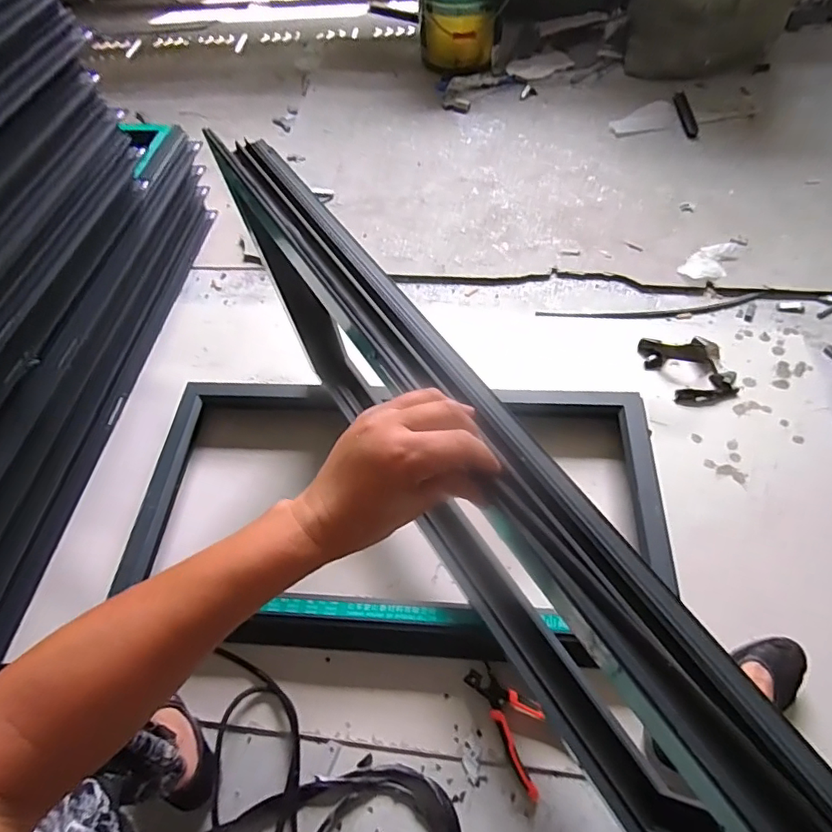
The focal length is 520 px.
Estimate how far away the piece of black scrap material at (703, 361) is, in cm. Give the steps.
Edge pixels: (638, 342), (736, 396)
Real size ~ 22.2 cm
Apparent size = sqrt((736 - 638)**2 + (396 - 342)**2) = 112 px
Distance = focal length * real size / apparent size = 520 * 22.2 / 112 = 103.1 cm
